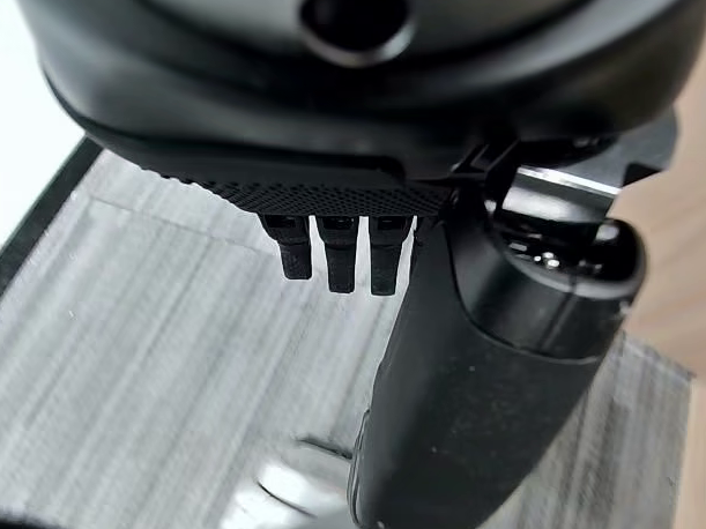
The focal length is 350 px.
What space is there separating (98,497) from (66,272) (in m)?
0.390

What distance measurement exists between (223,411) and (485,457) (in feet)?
1.853

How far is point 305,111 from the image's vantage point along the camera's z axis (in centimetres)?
5.1

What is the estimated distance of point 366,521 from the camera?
8.3 cm

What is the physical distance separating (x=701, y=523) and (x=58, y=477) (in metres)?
0.889

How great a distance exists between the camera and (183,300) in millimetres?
624

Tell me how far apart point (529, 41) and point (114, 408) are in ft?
2.312

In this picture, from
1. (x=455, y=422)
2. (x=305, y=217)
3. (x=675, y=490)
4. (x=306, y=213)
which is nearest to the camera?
(x=455, y=422)

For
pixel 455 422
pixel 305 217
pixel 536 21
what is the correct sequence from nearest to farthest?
pixel 536 21
pixel 455 422
pixel 305 217

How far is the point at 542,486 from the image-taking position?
0.464 meters

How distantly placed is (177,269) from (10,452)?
0.372 metres

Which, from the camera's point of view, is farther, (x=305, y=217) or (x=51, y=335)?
(x=51, y=335)

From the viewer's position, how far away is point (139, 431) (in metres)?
0.549

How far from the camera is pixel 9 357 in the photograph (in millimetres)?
617

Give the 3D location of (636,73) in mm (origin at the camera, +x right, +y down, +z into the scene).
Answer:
(35, -24, 42)

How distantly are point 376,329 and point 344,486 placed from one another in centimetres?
22.8

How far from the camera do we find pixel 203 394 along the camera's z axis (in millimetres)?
561

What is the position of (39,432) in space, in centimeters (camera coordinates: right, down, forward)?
(-49.2, 26.5, 56.4)

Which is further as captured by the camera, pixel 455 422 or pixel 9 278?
pixel 9 278

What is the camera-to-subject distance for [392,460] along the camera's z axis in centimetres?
7.4

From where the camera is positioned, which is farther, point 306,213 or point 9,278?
point 9,278

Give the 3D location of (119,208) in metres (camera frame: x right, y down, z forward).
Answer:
(-0.450, -0.107, 0.711)

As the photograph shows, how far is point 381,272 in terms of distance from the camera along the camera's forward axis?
0.167 meters
